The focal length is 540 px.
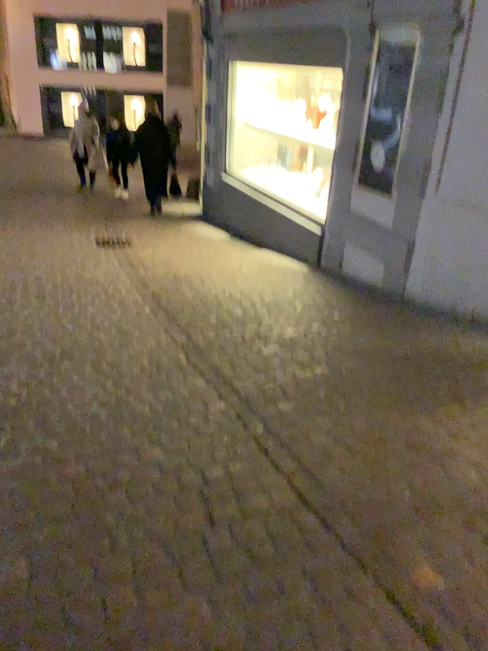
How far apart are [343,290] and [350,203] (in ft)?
3.17

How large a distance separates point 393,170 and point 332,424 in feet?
7.34

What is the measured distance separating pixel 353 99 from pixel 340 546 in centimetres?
358

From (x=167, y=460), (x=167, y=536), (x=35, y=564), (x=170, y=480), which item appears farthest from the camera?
(x=167, y=460)

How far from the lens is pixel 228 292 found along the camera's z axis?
12.7ft

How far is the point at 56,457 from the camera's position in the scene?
82.7 inches

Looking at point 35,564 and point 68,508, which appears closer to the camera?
point 35,564

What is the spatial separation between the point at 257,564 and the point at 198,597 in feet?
0.75

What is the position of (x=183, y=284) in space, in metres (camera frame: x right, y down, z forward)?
(-0.45, -0.25, 4.03)

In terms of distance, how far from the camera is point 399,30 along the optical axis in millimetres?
3670

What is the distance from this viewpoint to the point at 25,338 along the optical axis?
3.21m

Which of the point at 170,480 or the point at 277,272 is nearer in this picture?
the point at 170,480

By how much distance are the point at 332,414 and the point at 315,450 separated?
0.32 metres

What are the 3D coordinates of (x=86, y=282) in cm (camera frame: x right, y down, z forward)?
(-118, -27, 405)

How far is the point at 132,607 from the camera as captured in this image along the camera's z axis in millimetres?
1483

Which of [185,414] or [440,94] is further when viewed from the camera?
[440,94]

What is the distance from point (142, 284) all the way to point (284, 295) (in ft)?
3.55

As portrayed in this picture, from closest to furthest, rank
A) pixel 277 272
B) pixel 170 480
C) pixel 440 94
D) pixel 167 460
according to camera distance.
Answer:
pixel 170 480 → pixel 167 460 → pixel 440 94 → pixel 277 272

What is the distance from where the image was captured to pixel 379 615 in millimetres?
1492

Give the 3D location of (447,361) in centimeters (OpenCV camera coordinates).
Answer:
(117, 24, 307)

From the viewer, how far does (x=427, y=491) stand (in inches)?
80.0

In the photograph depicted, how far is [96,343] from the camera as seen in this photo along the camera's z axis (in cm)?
312

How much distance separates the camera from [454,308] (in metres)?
3.47
